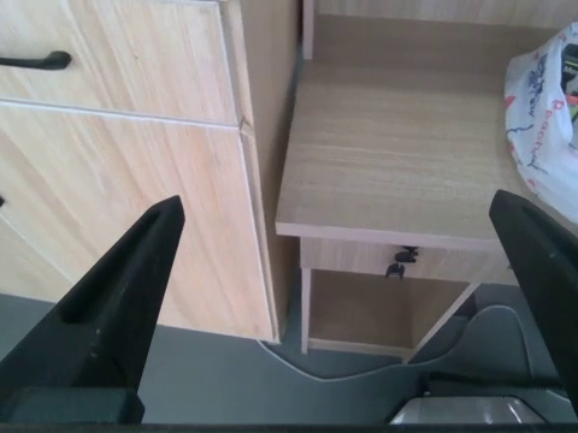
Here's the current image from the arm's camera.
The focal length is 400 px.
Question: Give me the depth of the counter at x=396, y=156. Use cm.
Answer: 55.4cm, roughly.

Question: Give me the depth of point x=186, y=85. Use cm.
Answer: 39.3cm, roughly.

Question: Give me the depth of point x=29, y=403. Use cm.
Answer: 6.4cm, roughly.

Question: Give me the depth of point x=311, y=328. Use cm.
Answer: 101.6cm, roughly.

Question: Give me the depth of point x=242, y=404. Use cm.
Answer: 104.2cm, roughly.

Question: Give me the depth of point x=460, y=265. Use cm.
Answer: 55.7cm, roughly.

